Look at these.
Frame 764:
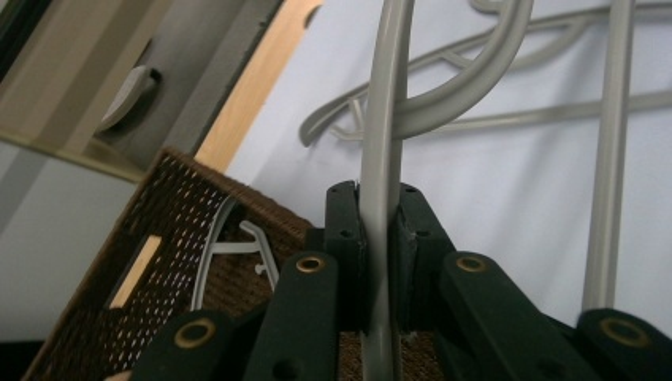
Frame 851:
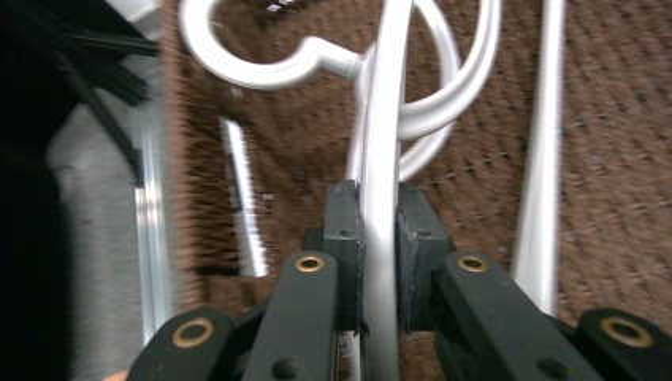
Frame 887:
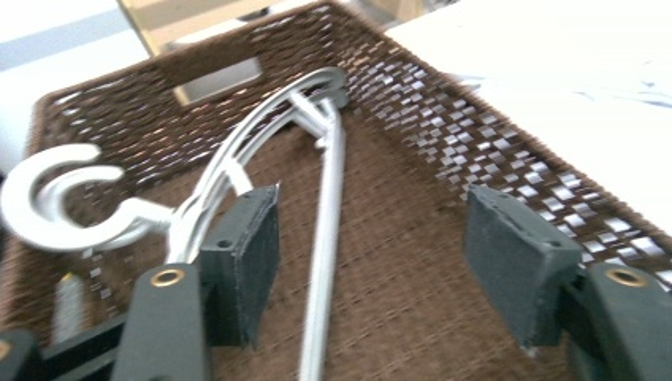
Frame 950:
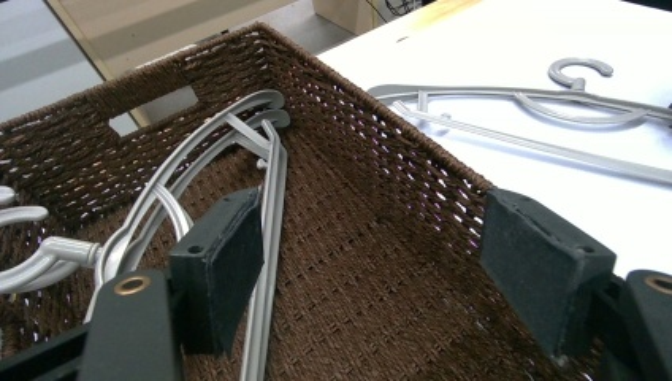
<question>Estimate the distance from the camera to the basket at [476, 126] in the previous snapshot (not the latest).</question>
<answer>Approximately 207 millimeters.</answer>
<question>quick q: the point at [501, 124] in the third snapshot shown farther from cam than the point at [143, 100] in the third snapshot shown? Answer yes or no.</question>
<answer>No.</answer>
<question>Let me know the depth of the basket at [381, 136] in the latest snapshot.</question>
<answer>Approximately 227 millimeters.</answer>
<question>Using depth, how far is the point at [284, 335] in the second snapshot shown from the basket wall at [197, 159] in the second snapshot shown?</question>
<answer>Approximately 85 millimeters.</answer>
